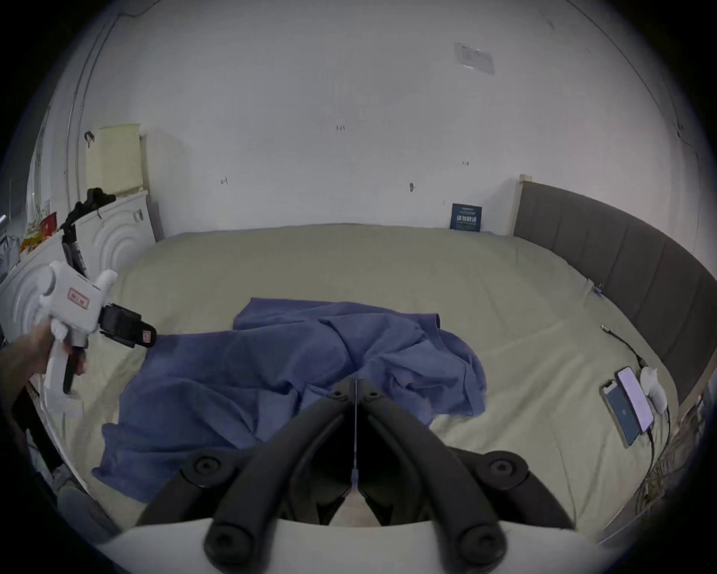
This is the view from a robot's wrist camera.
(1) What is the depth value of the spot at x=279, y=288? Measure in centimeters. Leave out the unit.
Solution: 44.5
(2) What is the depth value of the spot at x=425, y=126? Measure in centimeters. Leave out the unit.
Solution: 76.7
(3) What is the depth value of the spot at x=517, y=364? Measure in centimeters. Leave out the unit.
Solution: 25.6
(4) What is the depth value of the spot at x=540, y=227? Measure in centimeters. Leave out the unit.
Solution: 68.5
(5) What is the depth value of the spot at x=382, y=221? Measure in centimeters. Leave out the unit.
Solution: 101.1
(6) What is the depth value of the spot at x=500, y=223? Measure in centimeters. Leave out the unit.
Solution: 97.3
